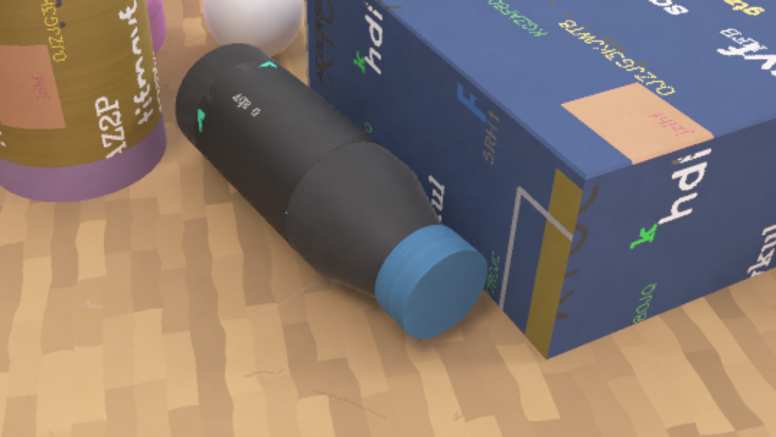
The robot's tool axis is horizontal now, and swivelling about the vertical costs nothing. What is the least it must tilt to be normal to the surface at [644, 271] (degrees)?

Roughly 0 deg

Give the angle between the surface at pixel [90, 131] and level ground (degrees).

Roughly 90 deg

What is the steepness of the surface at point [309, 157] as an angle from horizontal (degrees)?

Roughly 28 deg

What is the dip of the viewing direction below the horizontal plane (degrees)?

Roughly 39 deg

